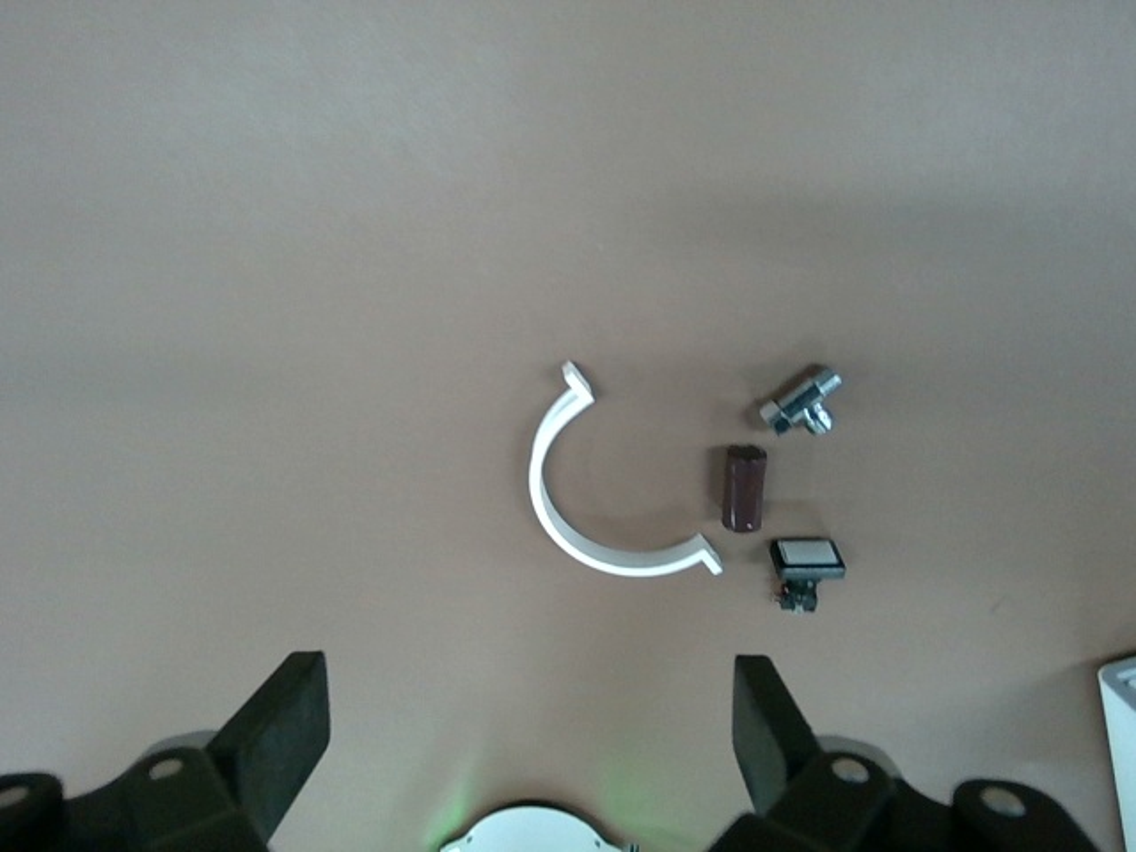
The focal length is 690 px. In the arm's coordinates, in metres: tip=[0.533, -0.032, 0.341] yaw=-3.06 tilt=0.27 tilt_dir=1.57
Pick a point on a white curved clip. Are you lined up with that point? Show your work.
White curved clip: at (556, 528)
Where the gripper would land: (567, 352)
Gap right in the image ≈ -0.012 m
Gap up in the image ≈ -0.131 m
Image right, in the arm's axes = (cos(yaw), sin(yaw)) = (cos(-3.06), sin(-3.06)) = (-0.997, -0.082)
Image up, in the arm's axes = (-sin(yaw), cos(yaw)) = (0.082, -0.997)
Move = gap right * image right + gap up * image up = -0.012 * (-0.997, -0.082) + (-0.131) * (0.082, -0.997) = (0.001, 0.132) m
Target = tip + move = (0.533, -0.032) + (0.001, 0.132) = (0.534, 0.100) m
Length of the move = sqrt(0.001^2 + 0.132^2) = 0.132 m
Lined up (within 0.02 m)? 0.132 >= 0.02, so no
